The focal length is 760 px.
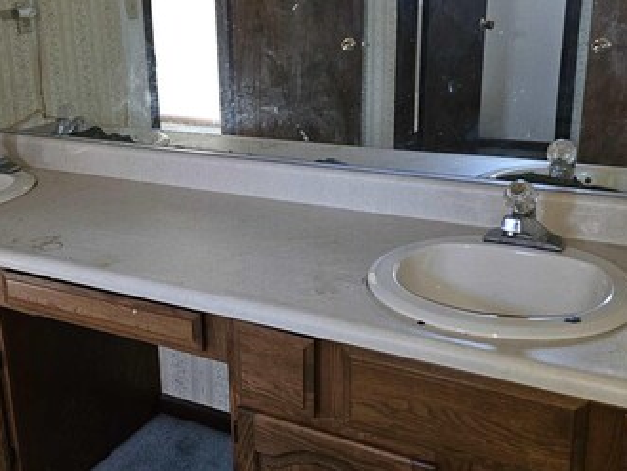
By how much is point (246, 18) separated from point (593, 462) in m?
1.22

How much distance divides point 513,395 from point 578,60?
0.71 metres

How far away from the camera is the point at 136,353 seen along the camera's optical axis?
2218 millimetres

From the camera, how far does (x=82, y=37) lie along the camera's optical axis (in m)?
2.09

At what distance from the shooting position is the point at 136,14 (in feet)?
6.47

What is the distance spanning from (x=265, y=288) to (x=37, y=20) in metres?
1.32

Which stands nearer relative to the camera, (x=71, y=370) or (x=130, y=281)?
(x=130, y=281)

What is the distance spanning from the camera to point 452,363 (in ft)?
3.84

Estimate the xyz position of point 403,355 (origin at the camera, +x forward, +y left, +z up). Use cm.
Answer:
(121, -14, -19)

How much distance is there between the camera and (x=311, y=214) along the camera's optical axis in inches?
68.3

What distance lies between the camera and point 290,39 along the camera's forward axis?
5.85ft

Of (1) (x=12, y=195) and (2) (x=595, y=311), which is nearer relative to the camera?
(2) (x=595, y=311)

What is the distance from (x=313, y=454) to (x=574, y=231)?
678mm

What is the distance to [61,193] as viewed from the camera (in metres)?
1.93

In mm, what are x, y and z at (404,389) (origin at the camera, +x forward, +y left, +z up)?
(1251, -143, -246)

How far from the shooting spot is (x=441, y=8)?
63.4 inches

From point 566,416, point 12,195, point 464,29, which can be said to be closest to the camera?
point 566,416

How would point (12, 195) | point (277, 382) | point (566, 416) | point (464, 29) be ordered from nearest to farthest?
point (566, 416)
point (277, 382)
point (464, 29)
point (12, 195)

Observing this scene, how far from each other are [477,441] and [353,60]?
2.92 ft

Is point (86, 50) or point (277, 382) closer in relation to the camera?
point (277, 382)

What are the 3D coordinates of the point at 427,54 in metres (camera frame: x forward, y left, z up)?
(1.66, -0.24, 0.39)

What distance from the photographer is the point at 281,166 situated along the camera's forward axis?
5.97ft

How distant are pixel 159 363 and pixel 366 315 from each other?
124 centimetres
